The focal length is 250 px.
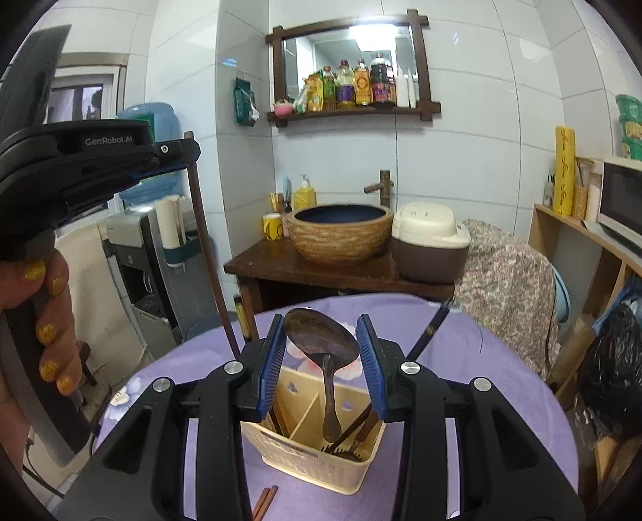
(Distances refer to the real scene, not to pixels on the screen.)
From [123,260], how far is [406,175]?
1.26 meters

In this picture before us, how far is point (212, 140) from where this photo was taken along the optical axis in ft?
2.52

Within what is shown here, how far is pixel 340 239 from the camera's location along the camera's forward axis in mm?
735

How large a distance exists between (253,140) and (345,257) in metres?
0.67

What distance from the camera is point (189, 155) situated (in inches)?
5.51

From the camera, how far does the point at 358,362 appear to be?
40.7cm

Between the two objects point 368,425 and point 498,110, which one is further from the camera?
point 498,110

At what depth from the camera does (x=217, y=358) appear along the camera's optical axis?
0.42 meters

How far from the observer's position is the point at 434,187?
3.181ft

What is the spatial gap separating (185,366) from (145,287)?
70.4cm

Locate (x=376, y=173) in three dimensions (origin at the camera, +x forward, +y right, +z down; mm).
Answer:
(1029, 241, -377)

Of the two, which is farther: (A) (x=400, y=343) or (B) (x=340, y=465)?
(A) (x=400, y=343)

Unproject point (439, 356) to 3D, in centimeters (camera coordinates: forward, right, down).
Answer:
(38.8, 21.6, 17.9)

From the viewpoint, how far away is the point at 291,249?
3.188 feet

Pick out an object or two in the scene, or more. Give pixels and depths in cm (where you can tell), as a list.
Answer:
- woven basin (341, 232): 72.5 cm
- black utensil (429, 328): 16.8 cm
- purple tablecloth (509, 374): 30.8 cm
- chopstick (209, 256)
- cream utensil holder (313, 460): 15.4 cm
- rice cooker (429, 240): 58.4 cm

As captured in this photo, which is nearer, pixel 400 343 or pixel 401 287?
pixel 400 343

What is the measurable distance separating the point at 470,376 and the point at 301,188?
39.08 inches

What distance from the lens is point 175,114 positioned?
76.5 cm
